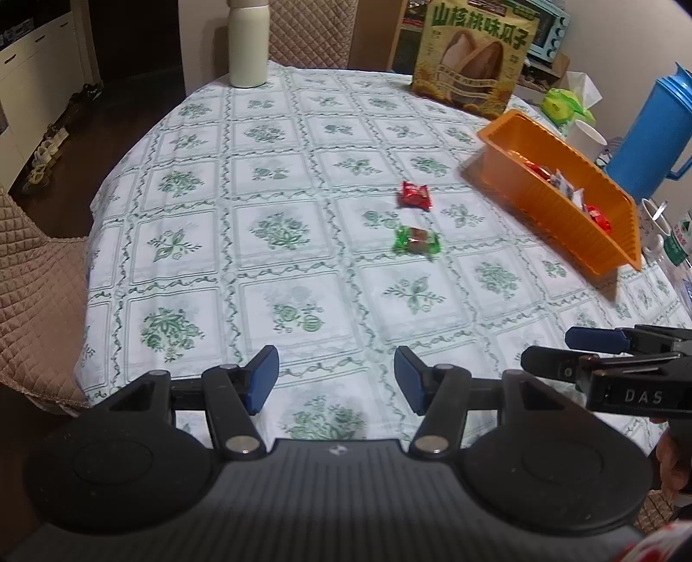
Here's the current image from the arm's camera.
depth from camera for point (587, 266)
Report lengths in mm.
Estimated at 337 mm.
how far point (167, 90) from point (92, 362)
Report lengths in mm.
They're about 2453 mm apart.
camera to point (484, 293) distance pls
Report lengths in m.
I'd say 0.29 m.
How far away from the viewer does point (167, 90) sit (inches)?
Looks like 74 in.
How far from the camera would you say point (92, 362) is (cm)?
20 cm from the camera.
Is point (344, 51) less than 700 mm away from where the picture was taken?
Nope
